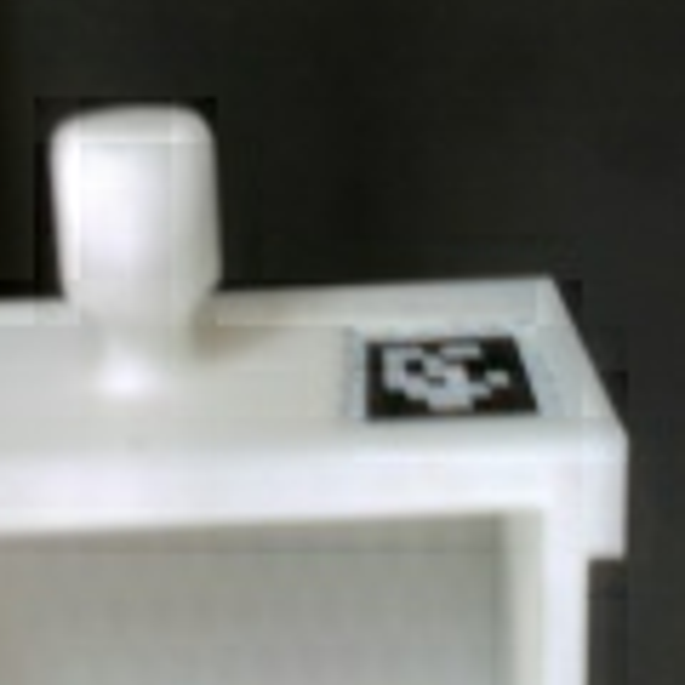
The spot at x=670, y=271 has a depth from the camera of 18.4 centimetres.
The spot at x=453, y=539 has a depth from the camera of 14.4 centimetres.
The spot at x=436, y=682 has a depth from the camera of 14.9 centimetres.
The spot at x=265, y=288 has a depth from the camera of 18.8 centimetres.
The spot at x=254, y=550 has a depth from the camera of 14.6 centimetres.
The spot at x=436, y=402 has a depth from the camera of 10.7 centimetres.
